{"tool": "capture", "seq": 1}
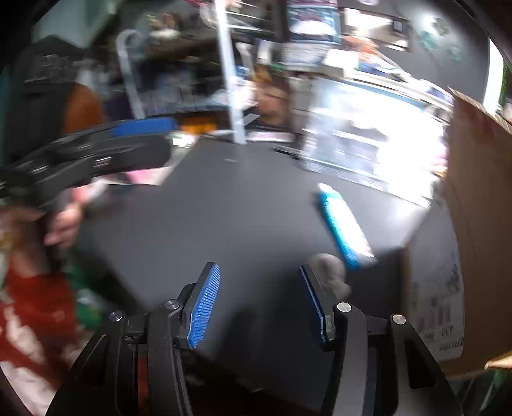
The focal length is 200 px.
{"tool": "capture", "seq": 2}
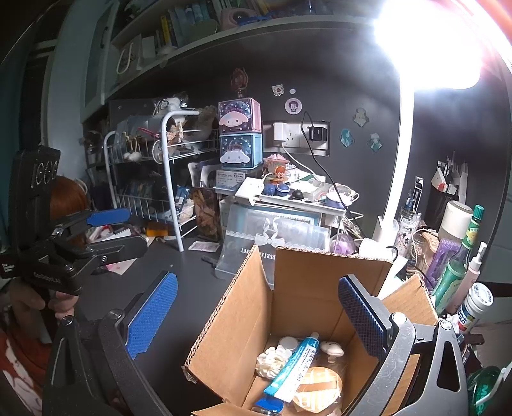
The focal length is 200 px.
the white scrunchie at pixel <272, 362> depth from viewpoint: 0.209 meters
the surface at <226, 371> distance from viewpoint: 0.132 meters
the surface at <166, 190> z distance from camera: 0.487 meters
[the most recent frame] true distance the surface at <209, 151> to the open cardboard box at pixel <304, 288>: 0.506 meters
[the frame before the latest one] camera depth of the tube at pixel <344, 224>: 0.215 meters
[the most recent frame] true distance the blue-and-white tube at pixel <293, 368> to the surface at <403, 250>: 0.413 meters
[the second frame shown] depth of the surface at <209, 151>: 0.581 meters
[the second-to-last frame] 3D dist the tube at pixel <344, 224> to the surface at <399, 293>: 0.105 meters
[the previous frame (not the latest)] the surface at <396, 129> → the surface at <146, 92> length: 0.624 meters
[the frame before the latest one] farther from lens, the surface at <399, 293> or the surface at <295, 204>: the surface at <295, 204>
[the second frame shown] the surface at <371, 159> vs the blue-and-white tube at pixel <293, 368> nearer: the blue-and-white tube at pixel <293, 368>
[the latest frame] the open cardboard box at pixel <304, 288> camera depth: 0.222 meters
